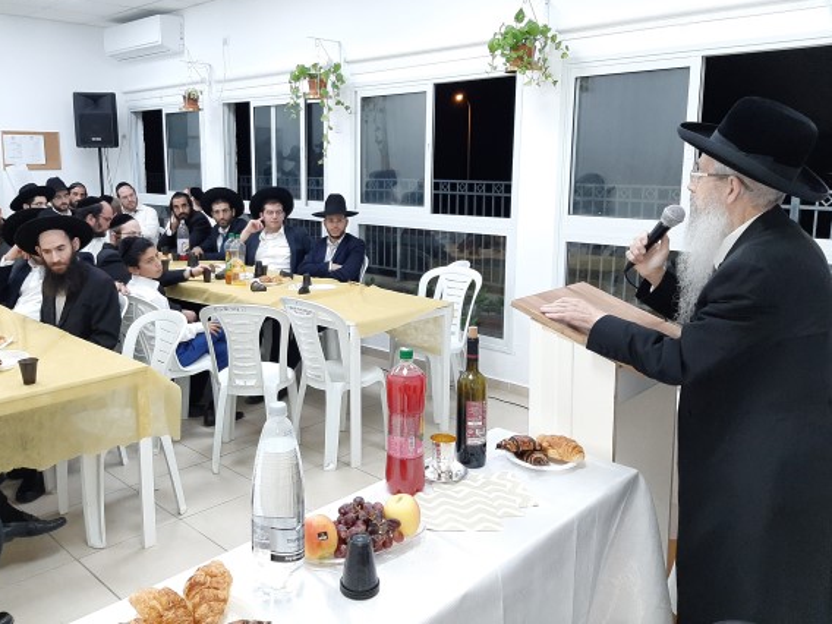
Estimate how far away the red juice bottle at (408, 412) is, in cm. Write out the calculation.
Edges: (406, 348), (406, 494)
Physical span ≈ 33.1 cm
Apparent span = 494 - 348 = 146 px
Focal length ≈ 700 px
Distance = focal length * physical span / apparent span = 700 * 33.1 / 146 = 158.7 cm
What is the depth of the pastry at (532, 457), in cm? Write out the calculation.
Edges: (517, 457), (548, 457)
Physical span ≈ 7.6 cm
Apparent span = 548 - 517 = 31 px
Distance = focal length * physical span / apparent span = 700 * 7.6 / 31 = 171.6 cm
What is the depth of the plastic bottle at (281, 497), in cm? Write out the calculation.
Edges: (277, 400), (277, 594)
Physical span ≈ 33.4 cm
Apparent span = 594 - 400 = 194 px
Distance = focal length * physical span / apparent span = 700 * 33.4 / 194 = 120.5 cm
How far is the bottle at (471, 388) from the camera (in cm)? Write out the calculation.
Edges: (471, 326), (471, 468)
Physical span ≈ 34.8 cm
Apparent span = 468 - 326 = 142 px
Distance = focal length * physical span / apparent span = 700 * 34.8 / 142 = 171.5 cm
